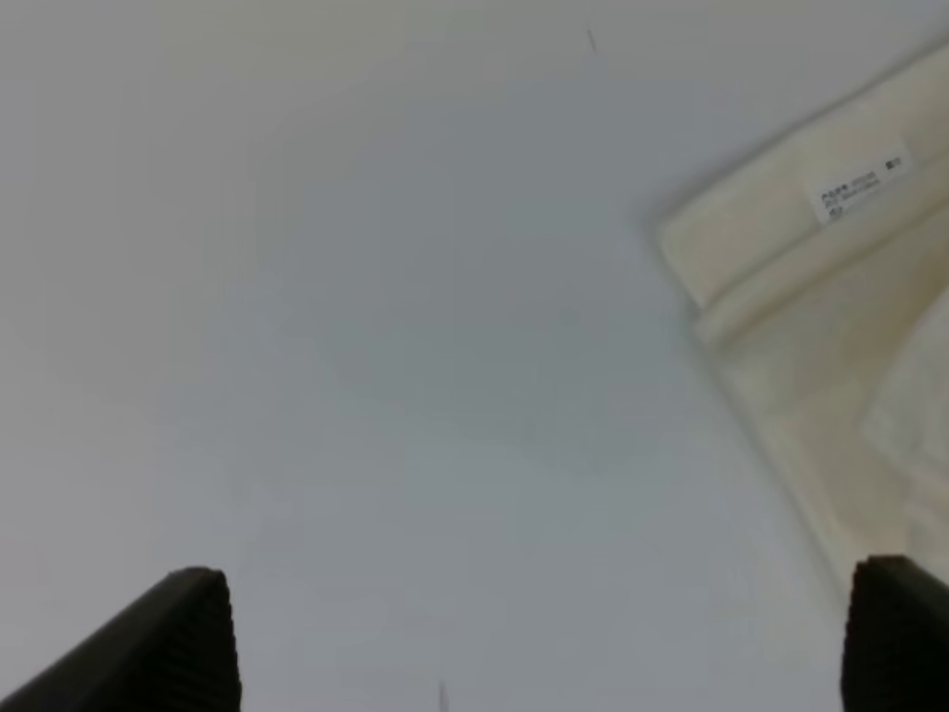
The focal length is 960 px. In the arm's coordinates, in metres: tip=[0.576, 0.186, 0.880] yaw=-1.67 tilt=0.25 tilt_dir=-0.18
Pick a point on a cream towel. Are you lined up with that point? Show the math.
Cream towel: pixel (856, 296)
Going straight down, the gripper lands at: (517, 400)
Error right in the picture ≈ 0.092 m
Error up in the picture ≈ 0.027 m
Picture right, in the arm's axes = (cos(yaw), sin(yaw)) = (cos(-1.67), sin(-1.67)) = (-0.099, -0.995)
Picture up, in the arm's axes = (-sin(yaw), cos(yaw)) = (0.995, -0.099)
Move = error right * picture right + error up * picture up = 0.092 * (-0.099, -0.995) + 0.027 * (0.995, -0.099) = (0.018, -0.094) m
Target = tip + move = (0.576, 0.186) + (0.018, -0.094) = (0.594, 0.092) m
Length of the move = sqrt(0.018^2 + (-0.094)^2) = 0.096 m
Lined up (within 0.02 m)? 0.096 >= 0.02, so no
